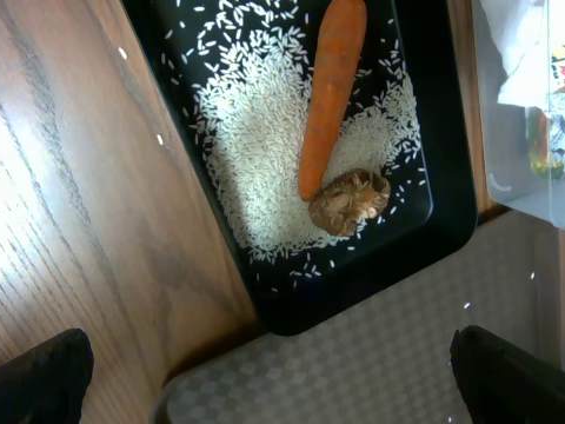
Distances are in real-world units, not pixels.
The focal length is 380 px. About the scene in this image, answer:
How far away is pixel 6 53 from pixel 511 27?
0.336 metres

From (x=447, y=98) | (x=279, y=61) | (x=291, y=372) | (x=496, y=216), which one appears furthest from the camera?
(x=496, y=216)

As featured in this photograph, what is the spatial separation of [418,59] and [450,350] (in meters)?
0.285

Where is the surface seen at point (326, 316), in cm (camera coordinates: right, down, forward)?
(3.3, 7.9, 29.2)

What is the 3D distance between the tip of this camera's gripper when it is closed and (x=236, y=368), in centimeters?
24.1

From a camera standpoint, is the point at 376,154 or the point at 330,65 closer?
the point at 330,65

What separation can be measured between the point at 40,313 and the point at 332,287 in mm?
214

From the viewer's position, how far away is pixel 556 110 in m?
0.274

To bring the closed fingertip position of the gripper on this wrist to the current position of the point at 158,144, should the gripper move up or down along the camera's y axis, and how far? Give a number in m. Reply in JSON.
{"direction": "up", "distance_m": 0.078}

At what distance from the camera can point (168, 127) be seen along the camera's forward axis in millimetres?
246

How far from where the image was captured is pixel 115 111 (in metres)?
0.233

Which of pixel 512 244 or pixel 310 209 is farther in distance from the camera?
pixel 512 244

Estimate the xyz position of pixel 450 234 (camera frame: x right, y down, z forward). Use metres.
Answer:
(0.140, 0.019, 0.321)

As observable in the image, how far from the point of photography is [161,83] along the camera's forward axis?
0.231m

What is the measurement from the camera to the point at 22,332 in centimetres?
25.3

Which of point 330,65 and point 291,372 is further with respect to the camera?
point 291,372

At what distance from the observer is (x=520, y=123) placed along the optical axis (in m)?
0.303

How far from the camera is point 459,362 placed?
0.095 m

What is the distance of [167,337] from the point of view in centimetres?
29.0

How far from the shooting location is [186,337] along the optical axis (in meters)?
0.295

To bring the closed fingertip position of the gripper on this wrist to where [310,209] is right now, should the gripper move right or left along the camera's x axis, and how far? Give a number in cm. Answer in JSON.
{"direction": "right", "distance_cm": 2.3}

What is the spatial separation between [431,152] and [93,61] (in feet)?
0.821

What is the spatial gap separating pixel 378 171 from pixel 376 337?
0.516 feet

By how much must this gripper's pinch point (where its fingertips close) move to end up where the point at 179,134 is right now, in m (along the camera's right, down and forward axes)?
(-0.060, -0.081, 0.138)

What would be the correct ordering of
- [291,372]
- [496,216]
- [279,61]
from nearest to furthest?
[279,61] → [291,372] → [496,216]

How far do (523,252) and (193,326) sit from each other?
0.330 metres

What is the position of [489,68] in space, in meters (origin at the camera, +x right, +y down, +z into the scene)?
(0.163, -0.113, 0.304)
